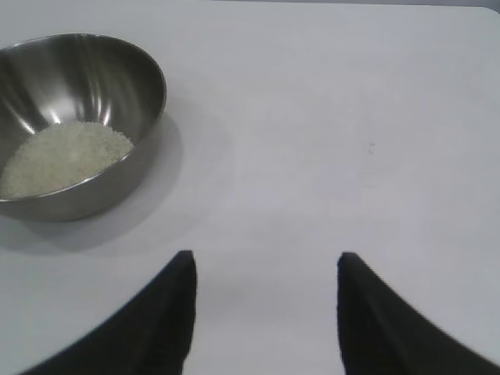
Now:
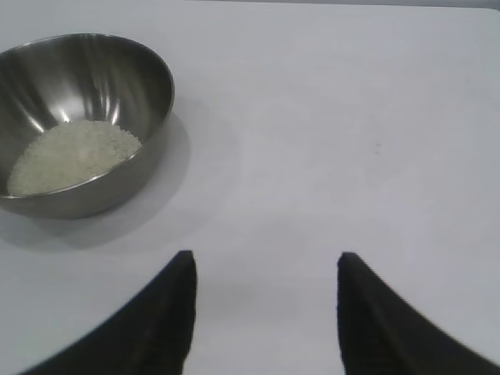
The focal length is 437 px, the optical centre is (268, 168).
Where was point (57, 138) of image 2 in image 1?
[48, 140]
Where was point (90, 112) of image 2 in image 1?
[81, 113]
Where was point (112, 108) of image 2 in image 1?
[104, 109]
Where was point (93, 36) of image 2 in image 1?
[84, 36]
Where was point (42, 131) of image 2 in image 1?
[33, 132]
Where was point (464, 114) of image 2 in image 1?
[457, 111]
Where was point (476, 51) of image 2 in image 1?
[468, 49]
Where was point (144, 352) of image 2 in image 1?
on the gripper
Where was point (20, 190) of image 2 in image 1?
[10, 192]
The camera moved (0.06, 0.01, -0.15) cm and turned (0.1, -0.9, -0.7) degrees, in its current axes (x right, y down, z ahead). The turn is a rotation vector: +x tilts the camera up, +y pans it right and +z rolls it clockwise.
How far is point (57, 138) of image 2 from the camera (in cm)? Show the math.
Match in image 1: (48, 140)
Lens distortion: small
Corrected for the turn = (48, 140) rotated by (-0.1, 0.9, 0.7) degrees = (57, 138)
Shift in x = 57 − 57 = 0 px, too small to triangulate
Estimated depth ≈ 44.0 cm
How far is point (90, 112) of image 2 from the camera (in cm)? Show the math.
Match in image 1: (81, 113)
Lens distortion: small
Corrected for the turn = (81, 113) rotated by (-0.1, 0.9, 0.7) degrees = (90, 112)
Shift in x = 90 − 90 = 0 px, too small to triangulate
Estimated depth ≈ 45.8 cm
